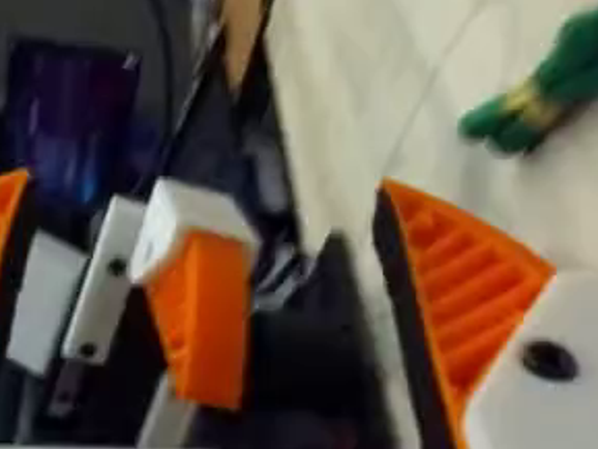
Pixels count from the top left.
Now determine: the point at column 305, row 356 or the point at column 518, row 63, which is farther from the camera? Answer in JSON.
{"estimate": "point at column 305, row 356"}
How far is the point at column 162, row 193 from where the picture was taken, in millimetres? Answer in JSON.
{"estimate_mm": 280}
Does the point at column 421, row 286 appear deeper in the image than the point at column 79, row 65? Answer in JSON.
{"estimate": false}
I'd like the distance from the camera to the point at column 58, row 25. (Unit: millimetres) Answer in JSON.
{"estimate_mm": 2954}
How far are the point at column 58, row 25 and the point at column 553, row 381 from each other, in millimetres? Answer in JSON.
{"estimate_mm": 3097}
